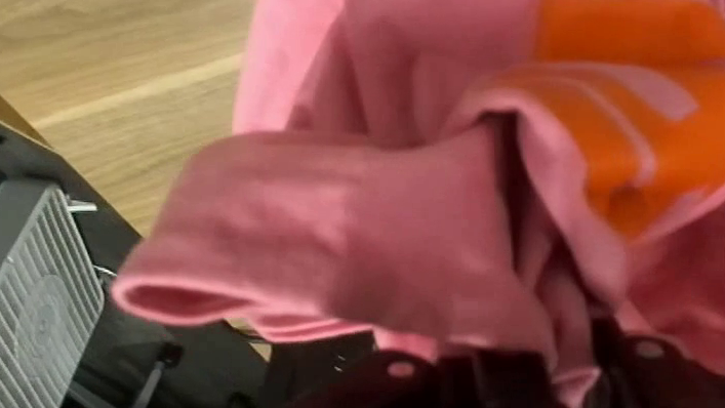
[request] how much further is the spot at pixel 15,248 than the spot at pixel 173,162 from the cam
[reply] 105.6 cm
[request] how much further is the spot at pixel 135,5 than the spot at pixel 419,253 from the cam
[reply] 39.8 cm
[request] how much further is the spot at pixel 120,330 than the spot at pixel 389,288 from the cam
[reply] 215.3 cm
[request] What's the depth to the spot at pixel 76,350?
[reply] 199.4 cm
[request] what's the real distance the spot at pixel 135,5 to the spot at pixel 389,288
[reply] 45.5 cm
